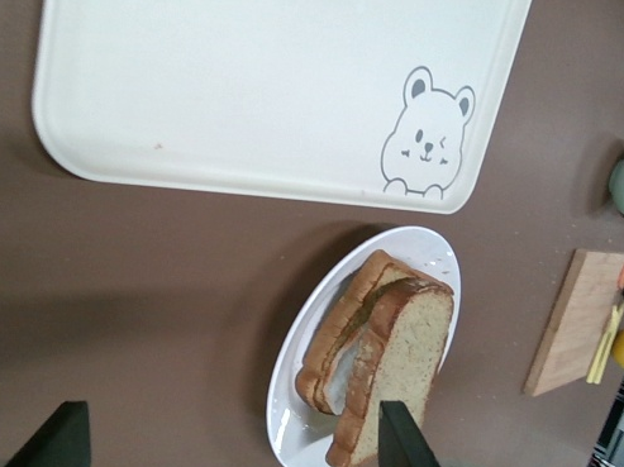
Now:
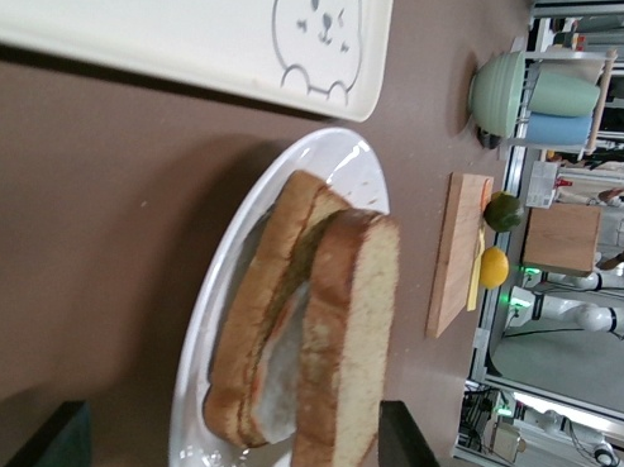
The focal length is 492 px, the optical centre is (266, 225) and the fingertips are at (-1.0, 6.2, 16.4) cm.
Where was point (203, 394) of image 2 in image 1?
[297, 370]
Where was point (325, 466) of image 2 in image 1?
[356, 429]
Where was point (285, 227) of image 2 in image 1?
[363, 283]
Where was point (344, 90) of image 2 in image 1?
[441, 189]
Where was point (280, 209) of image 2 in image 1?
[363, 271]
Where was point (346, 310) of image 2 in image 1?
[386, 341]
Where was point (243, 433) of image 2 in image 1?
[316, 400]
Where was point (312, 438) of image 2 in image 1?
[352, 411]
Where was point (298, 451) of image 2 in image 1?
[343, 417]
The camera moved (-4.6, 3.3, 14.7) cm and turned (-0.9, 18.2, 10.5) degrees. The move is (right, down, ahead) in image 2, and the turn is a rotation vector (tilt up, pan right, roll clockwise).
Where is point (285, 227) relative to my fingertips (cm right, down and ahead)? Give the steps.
Match in image 1: (363, 283)
Lens distortion: small
Corrected for the turn = (363, 283) rotated by (0.9, -18.2, -10.5) degrees = (214, 270)
Disparity in x = 214 - 285 = -71 px
Pixels from centre = 214 - 266 = -52 px
Depth = (focal length * move right - pixels from centre * move ahead) / disparity = (492 * (-4.6) - (-52) * 14.7) / (-71) = (-2263.2 - (-764.4)) / (-71) = -1498.8 / (-71) = 21.1 cm
Right of the camera = (x - centre x) * depth / focal length = (285 - 266) * 21.1 / 492 = 0.8 cm
Down from the camera = (y - centre y) * depth / focal length = (227 - 225) * 21.1 / 492 = 0.1 cm
From the fingertips = (right, down, depth) - fingertips = (0.8, 0.1, 21.1) - (-1.0, 6.2, 16.4) = (1.8, -6.1, 4.7) cm
Would the fingertips close on that exact spot? no
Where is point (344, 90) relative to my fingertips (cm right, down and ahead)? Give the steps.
Match in image 1: (441, 189)
Lens distortion: small
Corrected for the turn = (441, 189) rotated by (0.9, -18.2, -10.5) degrees = (269, 168)
Disparity in y = 168 - 90 = 78 px
Pixels from centre = 168 - 225 = -57 px
Depth = (focal length * move down - pixels from centre * move ahead) / disparity = (492 * 3.3 - (-57) * 14.7) / 78 = (1623.6 - (-837.9)) / 78 = 2461.5 / 78 = 31.6 cm
Right of the camera = (x - centre x) * depth / focal length = (344 - 266) * 31.6 / 492 = 5.0 cm
Down from the camera = (y - centre y) * depth / focal length = (90 - 225) * 31.6 / 492 = -8.7 cm
From the fingertips = (right, down, depth) - fingertips = (5.0, -8.7, 31.6) - (-1.0, 6.2, 16.4) = (6.0, -14.9, 15.2) cm
Would the fingertips close on that exact spot? no
